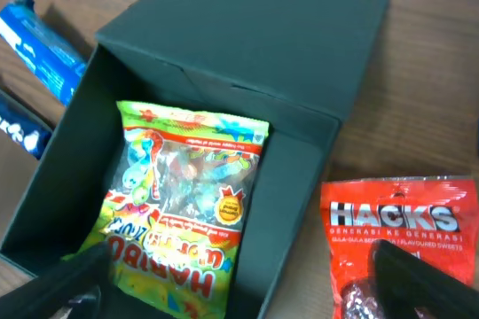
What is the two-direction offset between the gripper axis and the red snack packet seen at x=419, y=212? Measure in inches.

5.3 inches to the right / 2.2 inches down

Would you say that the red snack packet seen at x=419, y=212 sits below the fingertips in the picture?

no

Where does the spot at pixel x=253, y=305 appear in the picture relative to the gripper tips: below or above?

below

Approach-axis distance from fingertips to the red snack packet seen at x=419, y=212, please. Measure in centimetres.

10.8 centimetres

